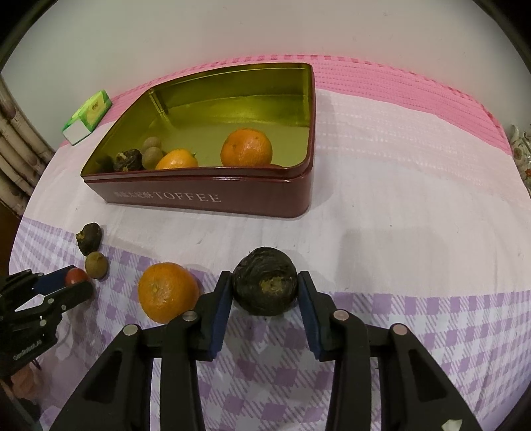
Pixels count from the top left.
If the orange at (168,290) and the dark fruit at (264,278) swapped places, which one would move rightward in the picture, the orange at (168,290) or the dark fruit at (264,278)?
The orange.
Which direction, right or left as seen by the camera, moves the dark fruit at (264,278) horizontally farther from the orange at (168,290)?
Right.
